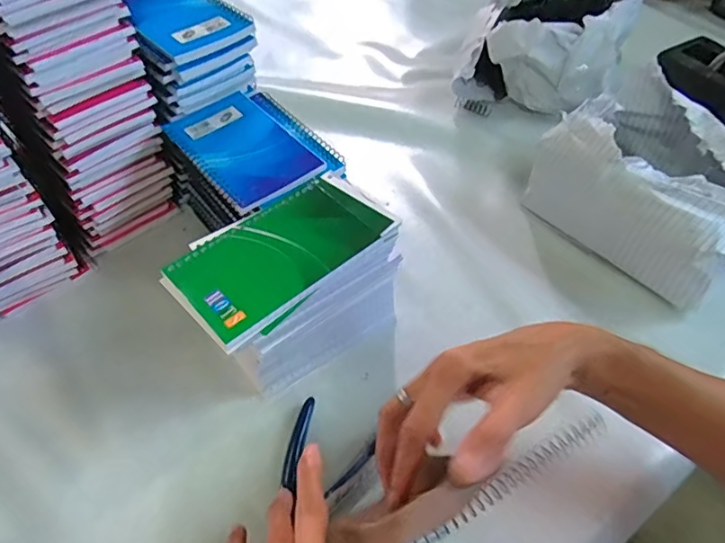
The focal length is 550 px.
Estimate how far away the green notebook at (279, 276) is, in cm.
37.9
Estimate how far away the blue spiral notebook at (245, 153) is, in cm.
45.4
